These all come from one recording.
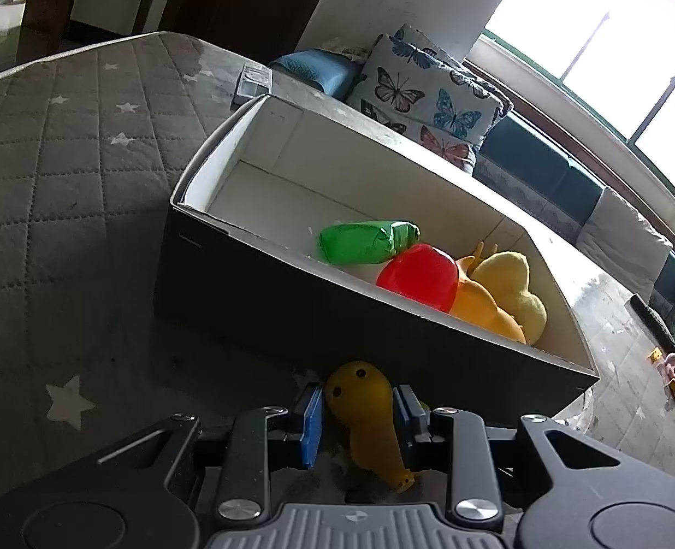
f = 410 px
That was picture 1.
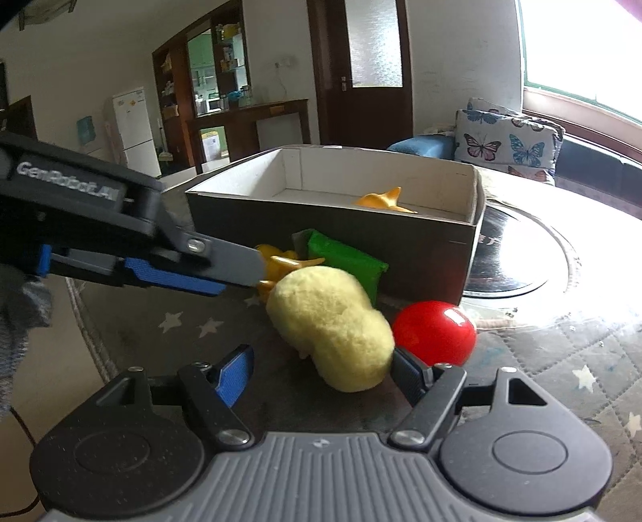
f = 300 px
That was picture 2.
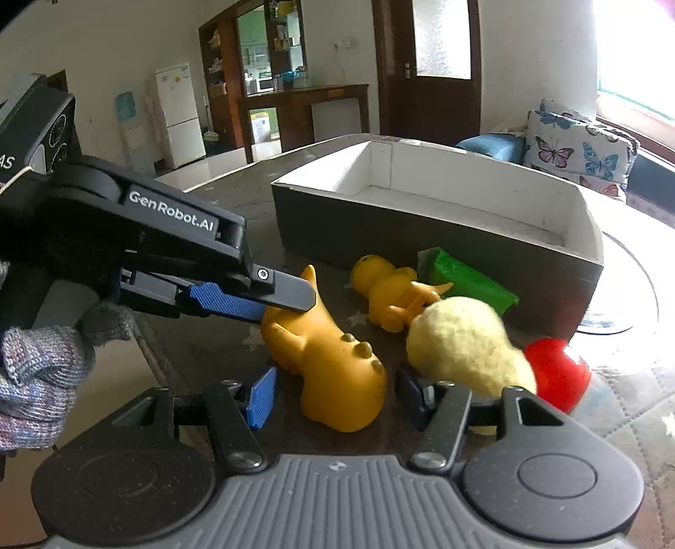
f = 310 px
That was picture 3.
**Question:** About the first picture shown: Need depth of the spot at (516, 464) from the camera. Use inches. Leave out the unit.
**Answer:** 3.3

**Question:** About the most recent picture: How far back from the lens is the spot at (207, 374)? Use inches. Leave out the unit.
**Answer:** 7.8

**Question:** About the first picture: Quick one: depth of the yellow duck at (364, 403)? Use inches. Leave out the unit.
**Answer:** 7.3

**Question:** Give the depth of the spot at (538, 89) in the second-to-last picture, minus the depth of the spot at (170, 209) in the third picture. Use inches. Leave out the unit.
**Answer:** 56.6

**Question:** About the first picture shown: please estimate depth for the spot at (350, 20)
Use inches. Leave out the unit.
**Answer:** 68.4

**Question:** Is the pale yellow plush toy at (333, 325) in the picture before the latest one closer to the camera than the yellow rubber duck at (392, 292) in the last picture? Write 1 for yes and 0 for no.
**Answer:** 1

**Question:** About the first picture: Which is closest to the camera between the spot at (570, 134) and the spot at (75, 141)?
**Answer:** spot at (75, 141)

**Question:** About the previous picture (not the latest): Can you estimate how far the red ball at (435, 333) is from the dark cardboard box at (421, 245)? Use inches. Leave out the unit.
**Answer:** 2.5

